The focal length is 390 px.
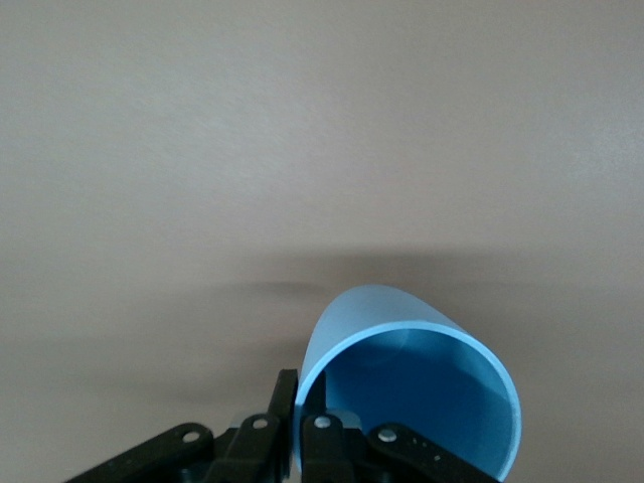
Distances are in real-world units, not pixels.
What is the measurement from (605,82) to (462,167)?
0.105 m

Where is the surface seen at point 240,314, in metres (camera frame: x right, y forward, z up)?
(-0.060, 0.279, -0.049)

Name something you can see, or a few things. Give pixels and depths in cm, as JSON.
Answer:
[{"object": "blue cup", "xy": [413, 388], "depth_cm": 22.4}]

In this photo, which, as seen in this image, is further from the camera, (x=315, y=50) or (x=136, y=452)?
(x=315, y=50)

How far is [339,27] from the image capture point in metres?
0.247

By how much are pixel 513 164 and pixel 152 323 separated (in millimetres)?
274

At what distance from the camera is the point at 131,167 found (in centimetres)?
26.0

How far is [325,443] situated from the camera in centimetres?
10.6

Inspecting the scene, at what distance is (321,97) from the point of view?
10.02 inches

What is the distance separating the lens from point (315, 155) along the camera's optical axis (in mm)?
261

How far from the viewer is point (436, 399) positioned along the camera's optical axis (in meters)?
0.204

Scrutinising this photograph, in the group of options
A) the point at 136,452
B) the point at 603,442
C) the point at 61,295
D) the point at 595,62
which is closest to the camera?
the point at 136,452

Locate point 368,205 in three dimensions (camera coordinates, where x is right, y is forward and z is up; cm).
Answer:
(3.0, 26.7, 2.7)

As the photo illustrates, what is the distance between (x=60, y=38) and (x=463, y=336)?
29.3cm

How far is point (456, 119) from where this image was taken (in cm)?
25.4

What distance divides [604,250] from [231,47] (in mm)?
287

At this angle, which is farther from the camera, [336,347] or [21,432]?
[21,432]

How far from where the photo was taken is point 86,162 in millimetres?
259
